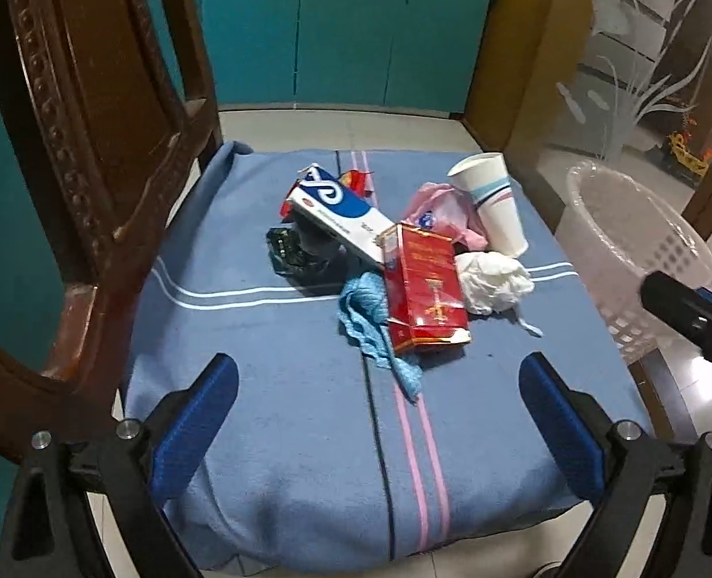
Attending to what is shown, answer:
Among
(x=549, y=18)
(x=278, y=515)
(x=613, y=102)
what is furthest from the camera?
(x=549, y=18)

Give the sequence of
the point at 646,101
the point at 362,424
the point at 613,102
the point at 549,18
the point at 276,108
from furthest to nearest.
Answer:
the point at 276,108, the point at 549,18, the point at 613,102, the point at 646,101, the point at 362,424

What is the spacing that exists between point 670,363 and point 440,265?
913 mm

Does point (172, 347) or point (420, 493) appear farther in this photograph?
point (172, 347)

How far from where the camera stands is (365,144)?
1317 mm

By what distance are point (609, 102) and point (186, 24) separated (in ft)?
3.289

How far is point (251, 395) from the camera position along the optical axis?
0.228 m

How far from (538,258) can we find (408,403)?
220mm

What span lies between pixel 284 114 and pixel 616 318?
5.018 ft

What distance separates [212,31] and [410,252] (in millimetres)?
1514

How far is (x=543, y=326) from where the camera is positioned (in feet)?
0.924

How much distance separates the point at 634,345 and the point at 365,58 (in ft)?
4.902

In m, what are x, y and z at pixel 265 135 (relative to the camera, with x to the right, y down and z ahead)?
(-0.375, -0.614, 1.300)

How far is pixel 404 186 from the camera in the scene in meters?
0.400

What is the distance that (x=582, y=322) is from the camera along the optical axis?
0.938ft

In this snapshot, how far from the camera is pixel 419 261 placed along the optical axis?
24.4cm

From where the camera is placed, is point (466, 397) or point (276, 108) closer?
point (466, 397)

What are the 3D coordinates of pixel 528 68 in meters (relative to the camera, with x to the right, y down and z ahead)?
(0.639, -0.815, 1.006)

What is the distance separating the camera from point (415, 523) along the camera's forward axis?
0.599 feet

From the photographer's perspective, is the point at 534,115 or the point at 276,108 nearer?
the point at 534,115

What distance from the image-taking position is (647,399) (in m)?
0.630

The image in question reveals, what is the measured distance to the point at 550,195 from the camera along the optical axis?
1.023m

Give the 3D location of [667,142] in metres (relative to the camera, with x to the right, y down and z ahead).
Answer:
(0.738, -0.331, 0.529)
